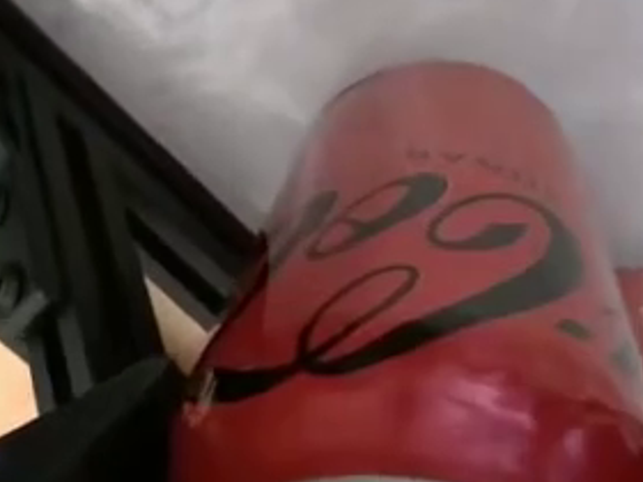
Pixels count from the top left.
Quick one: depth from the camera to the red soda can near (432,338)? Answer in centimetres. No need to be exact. The distance from the camera to the red soda can near (432,338) comes out to 8 cm.
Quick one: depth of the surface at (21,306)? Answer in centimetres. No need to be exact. The distance from the camera to the surface at (21,306) comes out to 15 cm.
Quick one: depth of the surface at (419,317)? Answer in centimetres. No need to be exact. The distance from the camera to the surface at (419,317) comes out to 8 cm.
